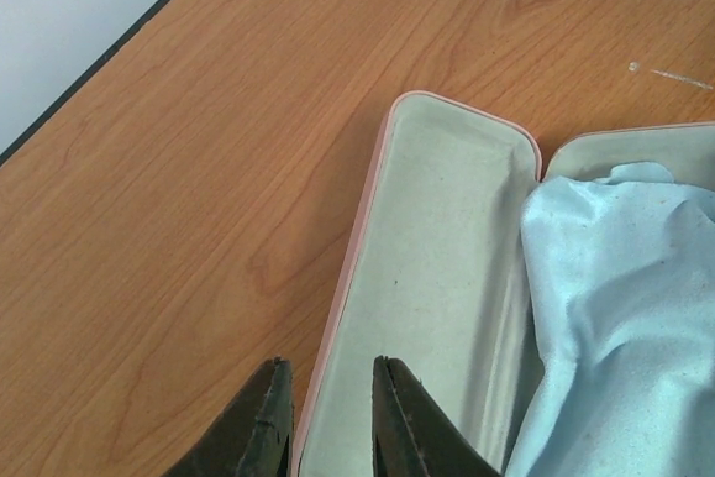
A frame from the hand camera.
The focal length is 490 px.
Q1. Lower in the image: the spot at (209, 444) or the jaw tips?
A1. the spot at (209, 444)

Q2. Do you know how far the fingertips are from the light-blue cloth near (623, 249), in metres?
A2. around 0.138 m

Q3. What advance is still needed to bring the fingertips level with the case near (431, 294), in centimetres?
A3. around 9.1 cm

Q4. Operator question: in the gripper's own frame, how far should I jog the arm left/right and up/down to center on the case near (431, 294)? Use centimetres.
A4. right by 4.0 cm, down by 3.9 cm

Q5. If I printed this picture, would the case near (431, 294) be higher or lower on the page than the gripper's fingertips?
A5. higher

